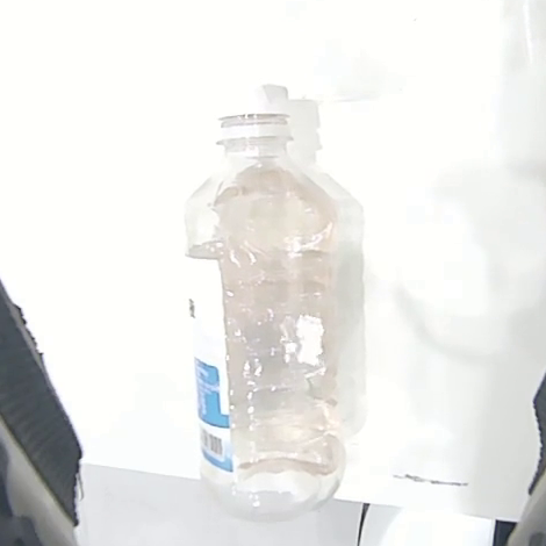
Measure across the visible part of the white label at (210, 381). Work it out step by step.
Physical span ≈ 9.3 cm
Opposite edges: (204, 259), (216, 476)
Span in pixels = √((216 - 204)² + (476 - 259)²) = 217 px
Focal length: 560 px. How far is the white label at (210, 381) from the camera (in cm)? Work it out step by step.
Depth = focal length × physical span / span in pixels = 560 × 9.3 / 217 = 24.0 cm
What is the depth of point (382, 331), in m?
0.271
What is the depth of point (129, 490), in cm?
111.0
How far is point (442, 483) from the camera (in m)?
0.282
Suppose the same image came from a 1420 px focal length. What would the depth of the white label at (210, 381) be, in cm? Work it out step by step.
Depth = focal length × physical span / span in pixels = 1420 × 9.3 / 217 = 60.9 cm
